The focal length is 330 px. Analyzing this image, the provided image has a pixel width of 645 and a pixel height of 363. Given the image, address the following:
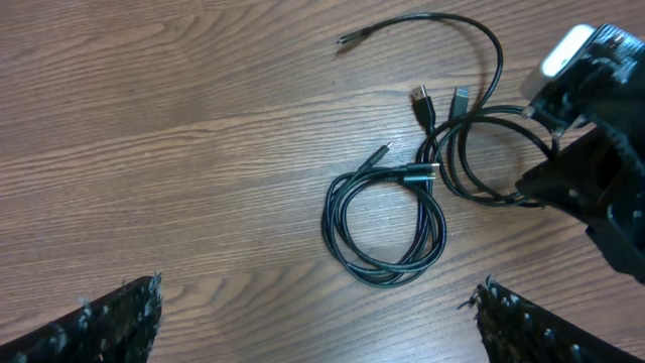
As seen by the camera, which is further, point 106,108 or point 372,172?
point 106,108

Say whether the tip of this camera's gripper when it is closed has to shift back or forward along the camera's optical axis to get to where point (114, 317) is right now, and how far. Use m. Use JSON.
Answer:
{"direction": "back", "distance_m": 0.020}

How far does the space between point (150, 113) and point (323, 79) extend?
0.614 feet

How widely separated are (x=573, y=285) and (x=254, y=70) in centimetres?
38.1

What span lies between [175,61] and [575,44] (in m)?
0.352

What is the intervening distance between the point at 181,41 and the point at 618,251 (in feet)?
1.350

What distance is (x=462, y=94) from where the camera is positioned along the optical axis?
0.333m

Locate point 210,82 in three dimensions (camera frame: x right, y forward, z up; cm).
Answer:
(-12.1, 35.0, 10.7)

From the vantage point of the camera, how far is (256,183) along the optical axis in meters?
0.332

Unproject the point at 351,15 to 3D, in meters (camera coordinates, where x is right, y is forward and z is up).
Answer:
(0.030, 0.354, 0.180)

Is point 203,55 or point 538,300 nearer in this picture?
point 538,300

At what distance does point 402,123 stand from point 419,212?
0.091 m

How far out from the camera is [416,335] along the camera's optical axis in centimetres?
30.6

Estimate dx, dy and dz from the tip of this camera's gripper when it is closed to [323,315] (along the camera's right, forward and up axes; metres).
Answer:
(0.000, 0.217, -0.093)

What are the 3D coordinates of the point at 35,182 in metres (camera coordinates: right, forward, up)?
(-0.304, 0.342, 0.000)

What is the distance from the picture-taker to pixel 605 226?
16.8cm

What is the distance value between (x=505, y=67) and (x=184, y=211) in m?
0.362

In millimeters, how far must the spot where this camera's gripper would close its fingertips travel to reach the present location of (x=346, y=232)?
223

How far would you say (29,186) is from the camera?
0.342 meters

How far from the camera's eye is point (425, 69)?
13.45 inches

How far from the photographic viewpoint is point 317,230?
0.323 meters

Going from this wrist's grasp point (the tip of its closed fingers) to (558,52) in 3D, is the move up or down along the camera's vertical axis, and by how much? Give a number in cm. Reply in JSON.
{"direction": "up", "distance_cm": 9.9}

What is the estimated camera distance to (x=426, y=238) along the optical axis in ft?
1.029

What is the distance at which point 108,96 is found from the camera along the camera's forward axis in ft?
1.156
